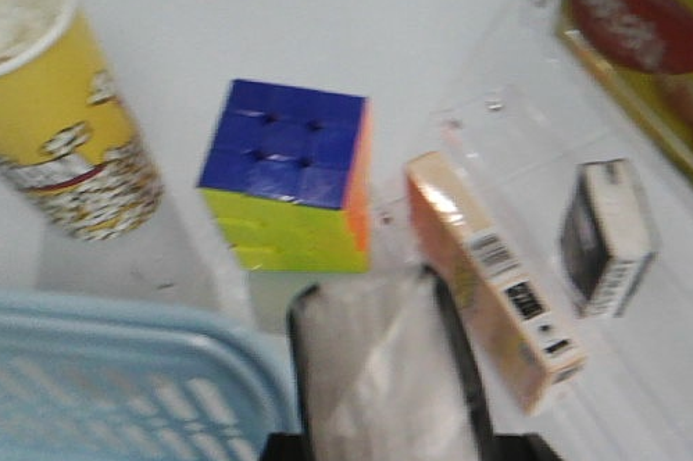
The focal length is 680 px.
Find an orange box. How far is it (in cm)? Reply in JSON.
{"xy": [495, 277], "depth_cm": 37.7}
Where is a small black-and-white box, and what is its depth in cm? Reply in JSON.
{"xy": [606, 236], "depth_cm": 32.1}
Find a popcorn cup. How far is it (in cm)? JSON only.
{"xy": [49, 111], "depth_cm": 36.7}
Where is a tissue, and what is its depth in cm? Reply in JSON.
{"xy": [396, 401], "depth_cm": 10.1}
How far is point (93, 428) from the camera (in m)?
0.36
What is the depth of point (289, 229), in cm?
42.4
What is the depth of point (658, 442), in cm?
42.8
